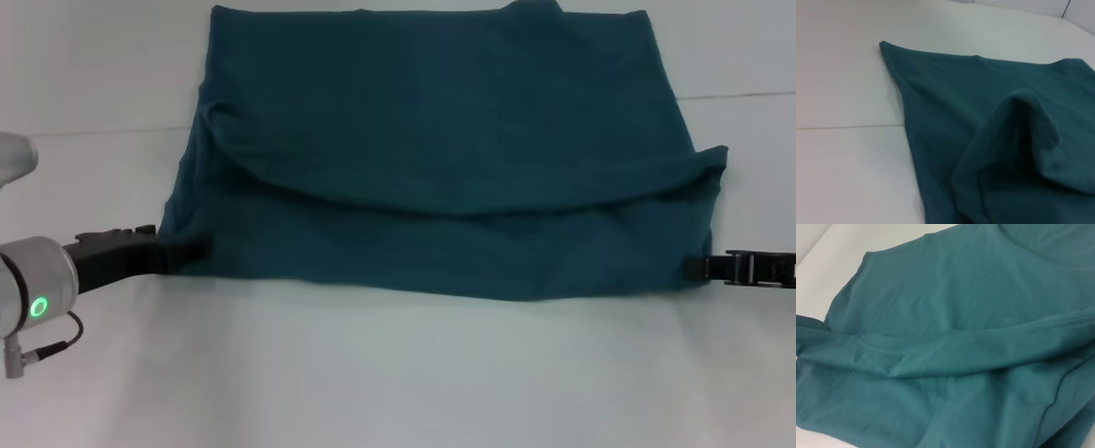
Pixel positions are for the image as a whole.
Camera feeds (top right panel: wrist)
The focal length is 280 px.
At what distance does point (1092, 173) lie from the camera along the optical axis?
31.2 centimetres

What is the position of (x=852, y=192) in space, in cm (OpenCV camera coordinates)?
(-7.6, 6.6, 24.2)

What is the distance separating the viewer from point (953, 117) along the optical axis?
1.146ft

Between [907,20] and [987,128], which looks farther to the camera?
[907,20]

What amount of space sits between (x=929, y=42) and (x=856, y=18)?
15.2 centimetres

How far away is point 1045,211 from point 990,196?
0.054m

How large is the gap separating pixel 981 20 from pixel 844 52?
1.458 feet

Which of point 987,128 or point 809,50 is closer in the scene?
point 987,128

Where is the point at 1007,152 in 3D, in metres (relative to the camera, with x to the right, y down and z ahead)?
(0.057, 0.034, 0.250)

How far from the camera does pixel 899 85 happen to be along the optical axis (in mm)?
388

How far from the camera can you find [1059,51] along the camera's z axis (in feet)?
2.309

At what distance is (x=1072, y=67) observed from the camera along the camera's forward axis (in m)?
0.599

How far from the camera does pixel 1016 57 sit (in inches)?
23.41

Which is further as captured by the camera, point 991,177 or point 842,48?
point 842,48

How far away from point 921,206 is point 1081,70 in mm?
500

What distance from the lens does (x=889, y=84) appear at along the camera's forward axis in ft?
1.287

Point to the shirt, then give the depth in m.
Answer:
[982,116], 0.374 m

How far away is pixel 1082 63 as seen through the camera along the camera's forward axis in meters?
0.634
